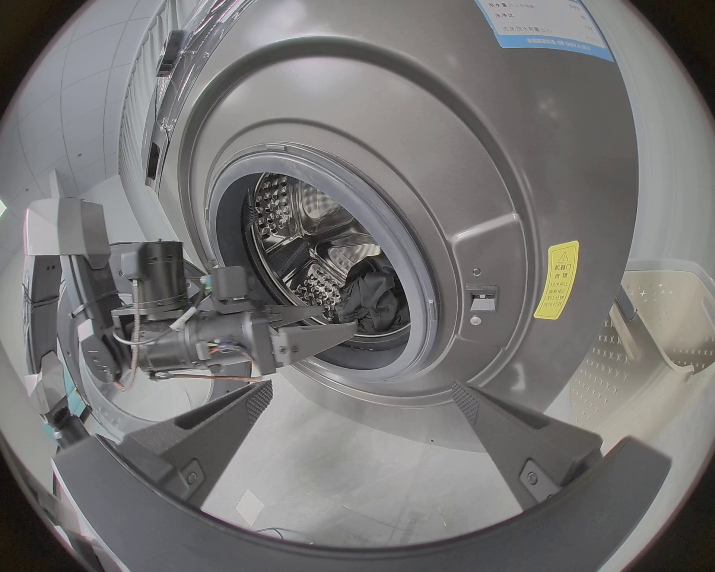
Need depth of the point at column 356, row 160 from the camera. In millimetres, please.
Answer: 104
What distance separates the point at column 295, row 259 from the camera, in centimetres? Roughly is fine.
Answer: 51
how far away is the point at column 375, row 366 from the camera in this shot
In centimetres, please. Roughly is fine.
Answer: 27
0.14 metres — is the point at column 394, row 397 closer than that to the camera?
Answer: no
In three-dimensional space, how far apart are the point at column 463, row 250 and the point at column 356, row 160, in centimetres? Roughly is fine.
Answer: 8
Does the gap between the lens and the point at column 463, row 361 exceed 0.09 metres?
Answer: yes
